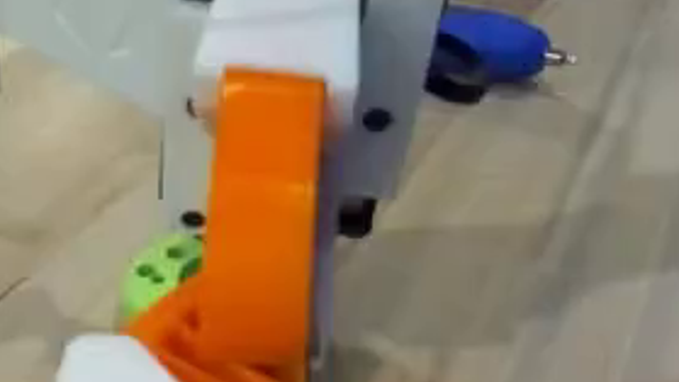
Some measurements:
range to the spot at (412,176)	21.2 in.
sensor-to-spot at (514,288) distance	18.0 in.
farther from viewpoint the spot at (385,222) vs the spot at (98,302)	The spot at (385,222).
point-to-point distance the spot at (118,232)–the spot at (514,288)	8.4 in.
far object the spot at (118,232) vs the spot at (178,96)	The spot at (118,232).
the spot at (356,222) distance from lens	10.5 in.
